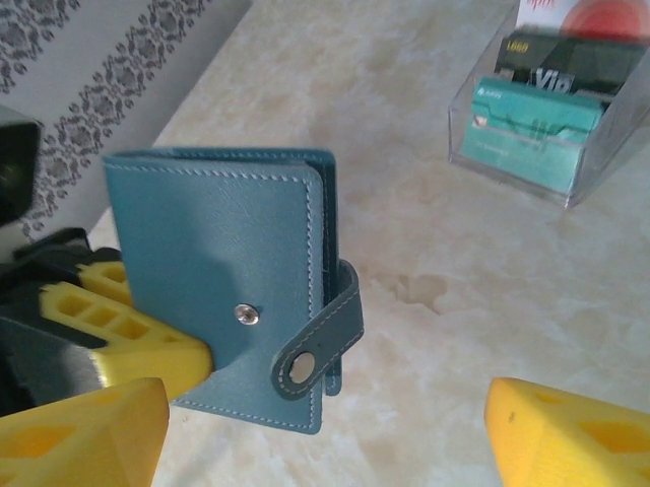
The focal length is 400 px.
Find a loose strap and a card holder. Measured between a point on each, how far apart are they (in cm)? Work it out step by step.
Loose strap: pixel (320, 350), depth ≈ 12.8 cm
Card holder: pixel (229, 274), depth ≈ 13.2 cm
Difference across the image ≈ 3.9 cm
Depth difference = 13.2 − 12.8 = 0.4 cm
Total distance = √(difference across the image² + depth difference²) = √(3.9² + 0.4²) = 3.9 cm
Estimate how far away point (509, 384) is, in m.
0.085
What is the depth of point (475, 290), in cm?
27.6
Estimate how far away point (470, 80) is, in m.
0.299
